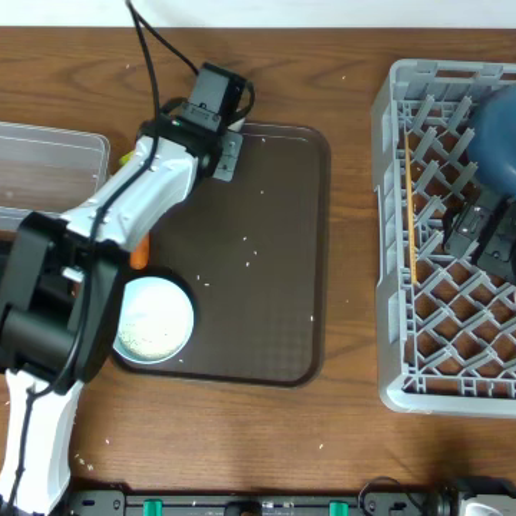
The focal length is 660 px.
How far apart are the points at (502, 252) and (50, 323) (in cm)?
39.2
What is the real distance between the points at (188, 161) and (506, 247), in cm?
30.1
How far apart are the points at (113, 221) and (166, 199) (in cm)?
9.8
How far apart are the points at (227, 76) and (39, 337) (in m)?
0.35
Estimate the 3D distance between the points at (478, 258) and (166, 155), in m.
0.30
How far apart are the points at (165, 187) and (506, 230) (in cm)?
30.6
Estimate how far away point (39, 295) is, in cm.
55.3
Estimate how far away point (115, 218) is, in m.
0.56
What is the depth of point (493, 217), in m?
0.58
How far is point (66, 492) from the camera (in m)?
0.71
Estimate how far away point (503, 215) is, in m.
0.56
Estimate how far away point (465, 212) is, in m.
0.58
